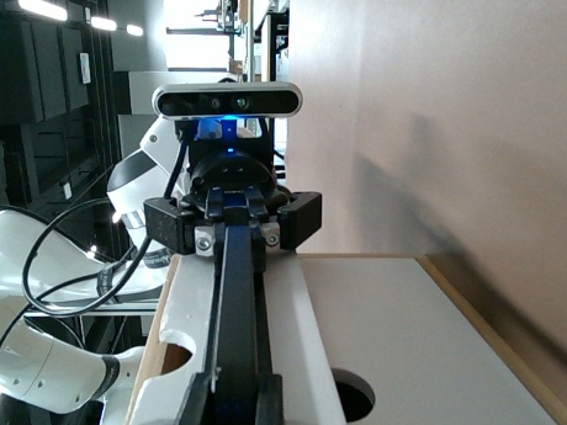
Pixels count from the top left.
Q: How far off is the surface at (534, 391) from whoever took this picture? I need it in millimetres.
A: 268mm.
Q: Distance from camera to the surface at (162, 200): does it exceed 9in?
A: Yes.
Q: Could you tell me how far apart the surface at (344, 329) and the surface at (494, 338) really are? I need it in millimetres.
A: 101mm.
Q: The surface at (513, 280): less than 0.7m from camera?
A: Yes.
